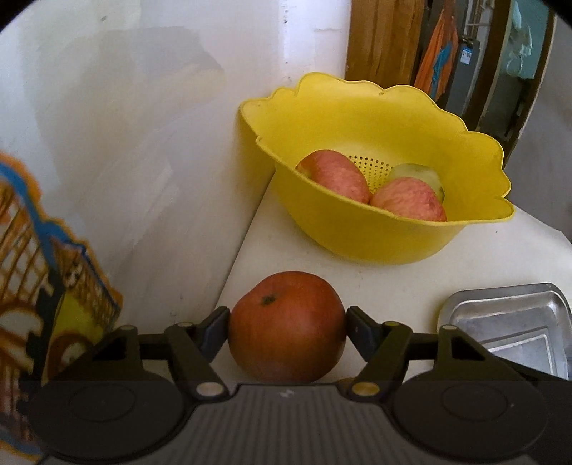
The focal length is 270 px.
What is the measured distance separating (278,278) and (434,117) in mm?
235

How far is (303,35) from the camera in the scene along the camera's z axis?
0.723 feet

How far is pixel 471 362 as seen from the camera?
2.39 inches

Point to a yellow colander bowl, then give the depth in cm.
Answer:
(379, 232), 15.6 cm

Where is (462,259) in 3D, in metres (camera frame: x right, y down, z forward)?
(0.174, 0.012, 0.224)

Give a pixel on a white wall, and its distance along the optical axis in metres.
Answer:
(143, 143), 0.089 metres

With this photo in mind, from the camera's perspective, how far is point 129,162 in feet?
0.278

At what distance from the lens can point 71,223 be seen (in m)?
0.062

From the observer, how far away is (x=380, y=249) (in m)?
0.177

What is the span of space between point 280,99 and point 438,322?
0.762 ft

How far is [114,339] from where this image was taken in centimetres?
7.7

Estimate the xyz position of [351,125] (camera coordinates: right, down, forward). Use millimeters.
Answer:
(69, -134, 263)

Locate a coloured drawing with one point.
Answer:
(46,286)

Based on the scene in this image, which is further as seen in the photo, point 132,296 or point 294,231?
point 294,231

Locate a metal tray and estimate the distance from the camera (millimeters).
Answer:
(507, 322), 178 millimeters

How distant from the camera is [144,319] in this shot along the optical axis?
4.23 inches

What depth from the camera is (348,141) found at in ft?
0.901

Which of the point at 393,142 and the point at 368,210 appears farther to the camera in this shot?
the point at 393,142

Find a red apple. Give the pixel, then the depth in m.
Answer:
(286, 323), 0.116 m

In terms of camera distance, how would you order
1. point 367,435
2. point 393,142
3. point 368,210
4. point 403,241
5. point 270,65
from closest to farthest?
point 367,435 < point 368,210 < point 403,241 < point 270,65 < point 393,142

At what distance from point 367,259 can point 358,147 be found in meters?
0.148

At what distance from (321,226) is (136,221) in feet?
0.408

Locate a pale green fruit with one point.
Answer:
[416, 175]
